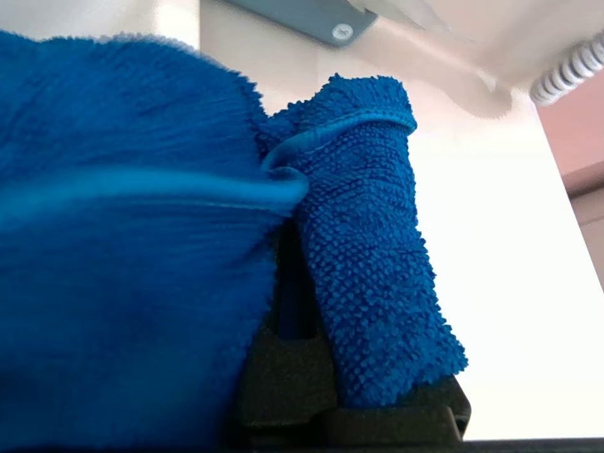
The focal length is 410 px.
The surface at (296, 26) appears at a camera distance of 230 mm.
The straight-line distance between the surface at (272, 90) and the surface at (265, 24) is 41 mm.
The vector from the surface at (296, 26) to the surface at (296, 32) has a length of 5 mm.
The z-distance from the camera to the surface at (272, 90) is 216 mm.
Seen from the camera, the surface at (296, 32) lies at a depth of 235 mm.
The surface at (265, 24) has a depth from the camera of 224 mm.
